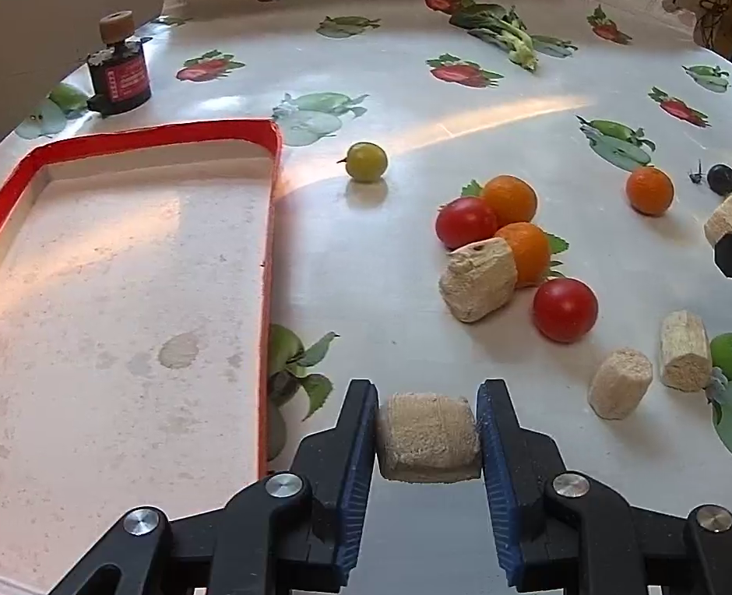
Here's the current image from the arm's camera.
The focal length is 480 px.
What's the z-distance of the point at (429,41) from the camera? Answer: 510 millimeters
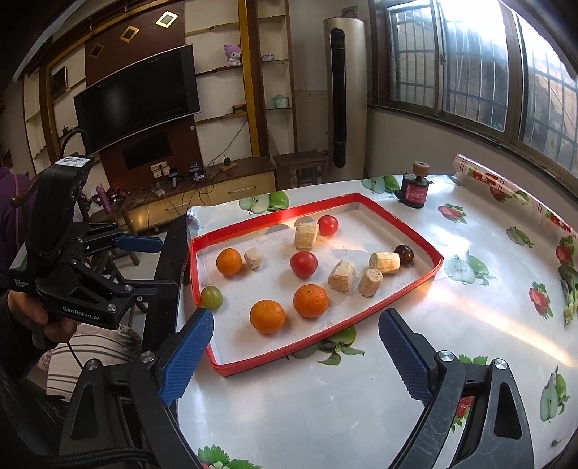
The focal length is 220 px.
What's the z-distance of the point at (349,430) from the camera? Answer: 137 millimeters
